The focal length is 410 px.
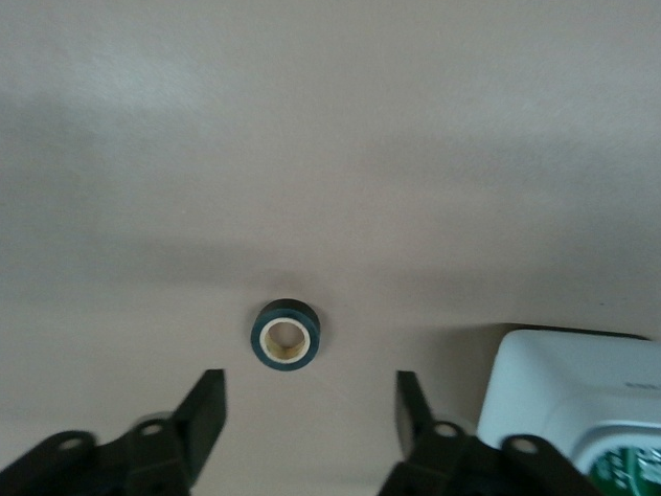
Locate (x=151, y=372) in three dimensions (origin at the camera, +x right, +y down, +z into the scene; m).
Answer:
(-0.148, 0.102, 0.332)

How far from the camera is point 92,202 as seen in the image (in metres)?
0.292

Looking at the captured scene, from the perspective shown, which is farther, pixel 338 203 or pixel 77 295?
pixel 77 295

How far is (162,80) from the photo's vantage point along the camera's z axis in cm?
26.7

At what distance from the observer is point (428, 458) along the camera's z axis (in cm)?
9.7

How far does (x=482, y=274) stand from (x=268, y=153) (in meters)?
0.179

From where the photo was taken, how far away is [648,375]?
251mm

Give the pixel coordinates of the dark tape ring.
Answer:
(287, 334)

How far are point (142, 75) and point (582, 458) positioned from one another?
339 mm

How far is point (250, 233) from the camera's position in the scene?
0.296m

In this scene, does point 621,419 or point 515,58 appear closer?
point 621,419

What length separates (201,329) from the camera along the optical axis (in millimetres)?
320

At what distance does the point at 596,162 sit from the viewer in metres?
0.275

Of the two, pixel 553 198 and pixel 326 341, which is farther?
pixel 326 341

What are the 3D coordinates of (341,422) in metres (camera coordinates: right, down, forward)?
(0.009, 0.148, 0.342)

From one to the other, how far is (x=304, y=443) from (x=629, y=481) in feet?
0.768

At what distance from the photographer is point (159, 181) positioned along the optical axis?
287 millimetres

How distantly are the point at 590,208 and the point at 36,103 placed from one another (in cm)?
38.9
